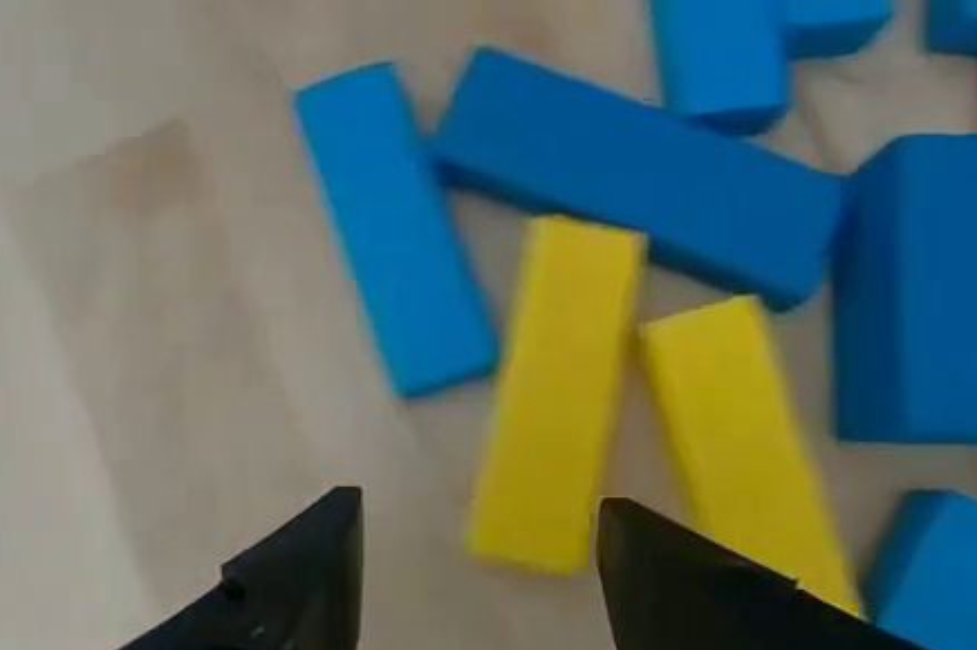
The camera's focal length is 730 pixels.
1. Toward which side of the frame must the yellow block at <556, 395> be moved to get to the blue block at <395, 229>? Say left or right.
left
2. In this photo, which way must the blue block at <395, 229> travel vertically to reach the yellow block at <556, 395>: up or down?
down
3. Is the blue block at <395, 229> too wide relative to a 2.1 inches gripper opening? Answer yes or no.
no
